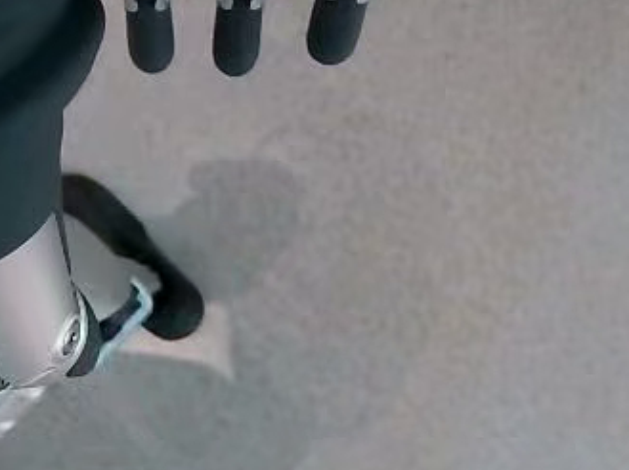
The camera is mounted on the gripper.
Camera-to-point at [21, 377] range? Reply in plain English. About 13.4 cm from the camera.
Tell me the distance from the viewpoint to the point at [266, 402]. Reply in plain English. Somewhere near 55.5 cm.
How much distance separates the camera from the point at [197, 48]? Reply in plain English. 54.5 cm, roughly.
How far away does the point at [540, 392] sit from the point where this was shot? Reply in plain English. 58.6 cm.
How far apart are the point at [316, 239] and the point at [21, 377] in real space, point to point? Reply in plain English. Approximately 43.3 cm.
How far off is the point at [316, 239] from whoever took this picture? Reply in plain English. Somewhere near 56.0 cm.
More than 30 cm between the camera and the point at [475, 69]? yes
